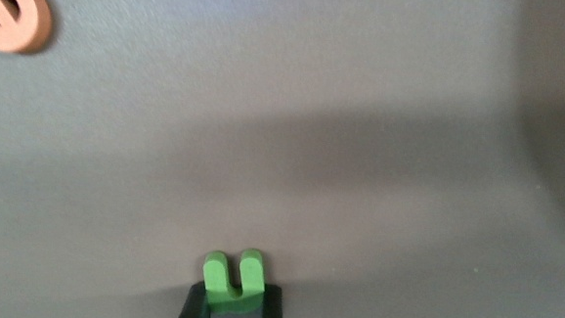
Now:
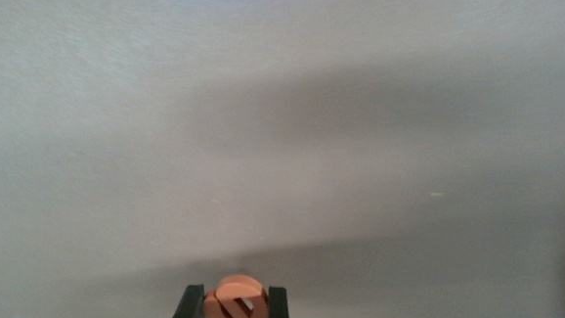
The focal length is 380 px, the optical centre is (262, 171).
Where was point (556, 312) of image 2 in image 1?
[489, 61]
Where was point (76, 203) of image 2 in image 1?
out of view
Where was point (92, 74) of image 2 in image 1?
out of view
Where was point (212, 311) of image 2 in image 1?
moved
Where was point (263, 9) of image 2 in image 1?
out of view
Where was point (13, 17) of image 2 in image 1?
out of view
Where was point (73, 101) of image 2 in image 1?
out of view
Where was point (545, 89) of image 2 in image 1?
out of view
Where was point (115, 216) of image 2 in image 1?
out of view
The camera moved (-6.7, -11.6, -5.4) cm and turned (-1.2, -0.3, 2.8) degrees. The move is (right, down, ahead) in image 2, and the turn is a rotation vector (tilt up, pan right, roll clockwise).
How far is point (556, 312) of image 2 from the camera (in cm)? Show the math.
Match in image 1: (489, 61)
Lens distortion: small
Corrected for the turn = (489, 61) rotated by (1.2, 0.3, -2.8) degrees = (487, 41)
Disparity in y = 41 - 312 = -271 px
Pixels from centre = 41 - 171 = -130 px
Depth = (focal length * move down - pixels from centre * move ahead) / disparity = (380 * (-11.6) - (-130) * (-5.4)) / (-271) = (-4408 - 702) / (-271) = -5110 / (-271) = 18.9 cm
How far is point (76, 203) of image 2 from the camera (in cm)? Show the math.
Match in image 1: out of view, so can't triangulate
Depth ~ 18.1 cm
